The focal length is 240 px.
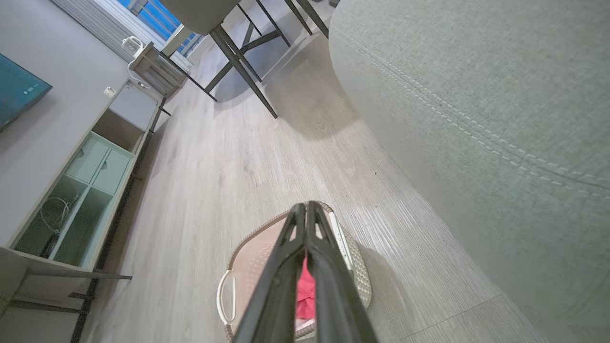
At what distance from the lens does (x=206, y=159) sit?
133.6cm

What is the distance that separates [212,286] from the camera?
0.764m

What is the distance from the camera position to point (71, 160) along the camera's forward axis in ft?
4.600

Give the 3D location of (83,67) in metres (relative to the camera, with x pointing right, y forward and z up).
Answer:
(-2.258, 2.307, 1.043)

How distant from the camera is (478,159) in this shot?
18.8 cm

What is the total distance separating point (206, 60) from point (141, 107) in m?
1.166

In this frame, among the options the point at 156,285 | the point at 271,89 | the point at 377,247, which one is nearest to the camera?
the point at 377,247

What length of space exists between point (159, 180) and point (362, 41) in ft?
5.723

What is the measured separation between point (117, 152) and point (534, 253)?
2.177 meters

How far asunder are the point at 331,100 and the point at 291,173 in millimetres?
320

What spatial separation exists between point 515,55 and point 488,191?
0.106 m

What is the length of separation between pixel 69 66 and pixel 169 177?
1834mm

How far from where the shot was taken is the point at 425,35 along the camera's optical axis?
0.787ft

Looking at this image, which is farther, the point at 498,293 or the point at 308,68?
the point at 308,68

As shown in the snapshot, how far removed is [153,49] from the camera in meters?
2.719

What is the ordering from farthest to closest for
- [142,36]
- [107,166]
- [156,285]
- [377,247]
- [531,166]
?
[142,36] > [107,166] > [156,285] > [377,247] > [531,166]

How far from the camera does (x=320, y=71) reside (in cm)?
104.3

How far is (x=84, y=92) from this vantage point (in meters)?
2.141

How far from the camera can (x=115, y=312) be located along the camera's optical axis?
3.610 feet

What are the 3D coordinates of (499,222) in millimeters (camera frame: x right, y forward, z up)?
(162, 190, -44)

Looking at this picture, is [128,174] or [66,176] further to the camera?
[128,174]

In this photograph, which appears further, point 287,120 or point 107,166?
point 107,166

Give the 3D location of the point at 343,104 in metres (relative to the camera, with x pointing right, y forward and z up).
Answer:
(0.140, 0.825, 0.229)
